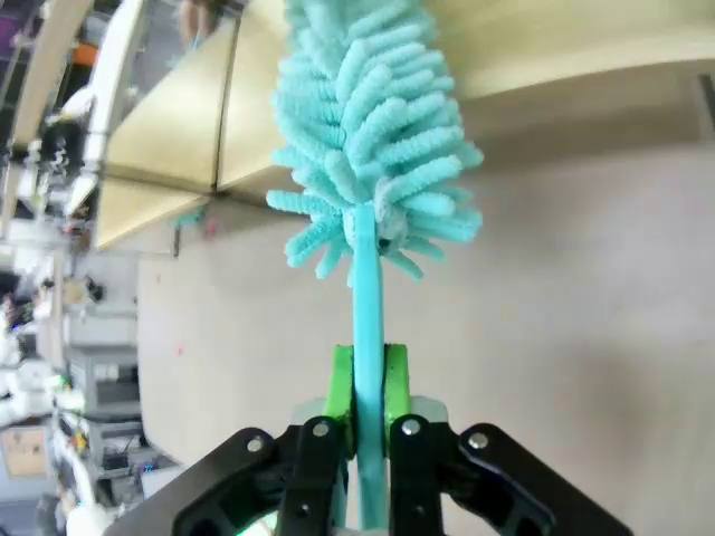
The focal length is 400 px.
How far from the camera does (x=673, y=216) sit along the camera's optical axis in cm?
23.9

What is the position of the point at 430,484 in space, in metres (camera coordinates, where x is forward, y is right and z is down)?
(0.084, 0.017, 0.049)

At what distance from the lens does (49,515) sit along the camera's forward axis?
1.695 meters

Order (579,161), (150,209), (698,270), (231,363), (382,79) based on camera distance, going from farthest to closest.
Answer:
1. (231,363)
2. (150,209)
3. (579,161)
4. (698,270)
5. (382,79)

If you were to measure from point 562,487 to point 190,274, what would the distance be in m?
0.683

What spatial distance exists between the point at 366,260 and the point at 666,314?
25.4 centimetres

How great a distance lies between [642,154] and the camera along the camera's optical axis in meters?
0.254

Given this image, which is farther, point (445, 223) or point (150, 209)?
point (150, 209)

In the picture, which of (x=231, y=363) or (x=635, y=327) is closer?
(x=635, y=327)

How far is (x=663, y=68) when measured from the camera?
12.5cm

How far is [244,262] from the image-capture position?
0.565m

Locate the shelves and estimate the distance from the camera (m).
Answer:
(169, 134), 0.409 m

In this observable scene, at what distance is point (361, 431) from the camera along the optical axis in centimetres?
12.1

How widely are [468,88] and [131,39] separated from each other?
5.669ft

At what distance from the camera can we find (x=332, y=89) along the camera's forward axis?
0.524ft

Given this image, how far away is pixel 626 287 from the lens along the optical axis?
264 millimetres

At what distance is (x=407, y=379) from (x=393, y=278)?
0.282 m

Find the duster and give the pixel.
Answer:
(374,124)

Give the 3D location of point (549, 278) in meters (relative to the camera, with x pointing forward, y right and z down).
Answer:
(0.305, 0.157, 0.003)
